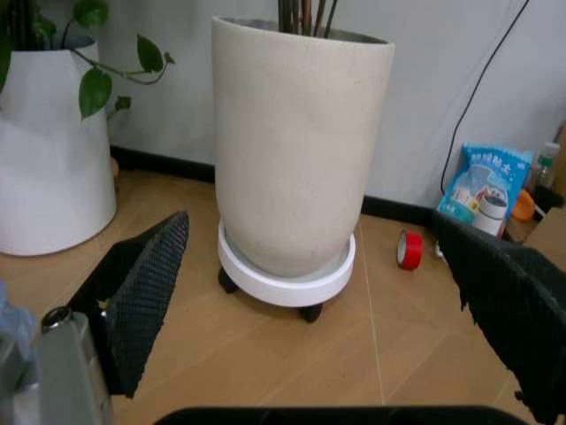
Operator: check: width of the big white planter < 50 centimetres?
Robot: yep
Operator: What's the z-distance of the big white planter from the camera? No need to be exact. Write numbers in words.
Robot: fifty-four centimetres
